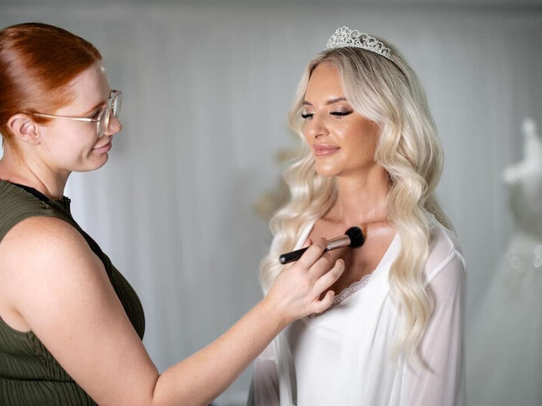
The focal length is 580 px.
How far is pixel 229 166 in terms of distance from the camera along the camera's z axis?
12.7 ft

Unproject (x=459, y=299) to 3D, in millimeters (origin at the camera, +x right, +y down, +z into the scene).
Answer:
(481, 247, 1490)

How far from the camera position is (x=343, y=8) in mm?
3958

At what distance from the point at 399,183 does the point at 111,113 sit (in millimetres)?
830

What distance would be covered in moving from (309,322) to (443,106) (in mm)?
3022

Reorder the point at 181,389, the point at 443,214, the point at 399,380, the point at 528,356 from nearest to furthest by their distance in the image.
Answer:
the point at 181,389 → the point at 399,380 → the point at 443,214 → the point at 528,356

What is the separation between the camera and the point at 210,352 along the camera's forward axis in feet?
3.67

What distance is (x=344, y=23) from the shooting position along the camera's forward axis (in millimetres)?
3965

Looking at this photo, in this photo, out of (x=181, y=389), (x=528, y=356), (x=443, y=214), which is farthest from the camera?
(x=528, y=356)

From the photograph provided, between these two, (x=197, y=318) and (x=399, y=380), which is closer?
(x=399, y=380)

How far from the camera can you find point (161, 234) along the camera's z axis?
12.4 feet

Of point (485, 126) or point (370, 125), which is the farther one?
point (485, 126)

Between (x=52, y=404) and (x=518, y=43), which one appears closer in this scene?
(x=52, y=404)

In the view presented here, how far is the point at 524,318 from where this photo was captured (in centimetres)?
382

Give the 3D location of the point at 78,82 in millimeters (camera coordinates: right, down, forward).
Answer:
(-365, -228, 1111)

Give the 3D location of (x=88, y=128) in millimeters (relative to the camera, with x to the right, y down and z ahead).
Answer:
(-356, -146, 1146)

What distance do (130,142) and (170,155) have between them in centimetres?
26

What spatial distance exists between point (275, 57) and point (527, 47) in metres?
1.91

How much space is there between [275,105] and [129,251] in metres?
1.35

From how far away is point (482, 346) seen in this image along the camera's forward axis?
377 centimetres

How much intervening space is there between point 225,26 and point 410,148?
2473mm

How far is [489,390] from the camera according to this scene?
3.54 metres

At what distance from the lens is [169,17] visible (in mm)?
3726
